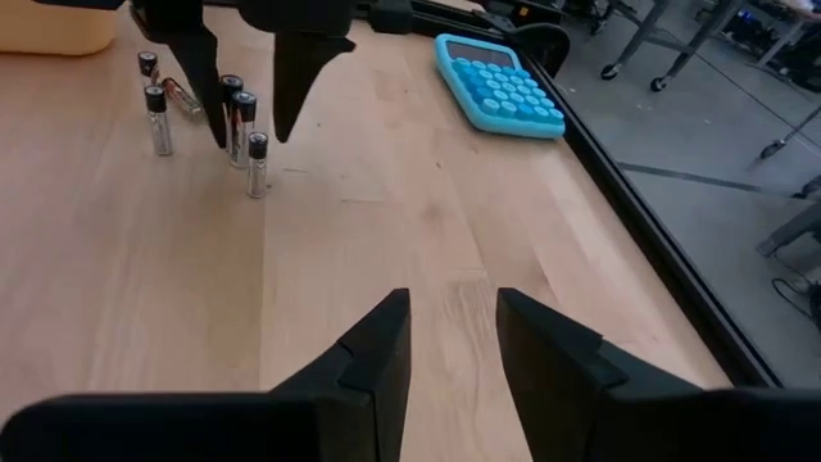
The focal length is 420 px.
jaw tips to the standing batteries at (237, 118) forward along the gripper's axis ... 0.16 m
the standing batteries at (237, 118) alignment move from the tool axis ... 0.11 m to the left, then 0.03 m up
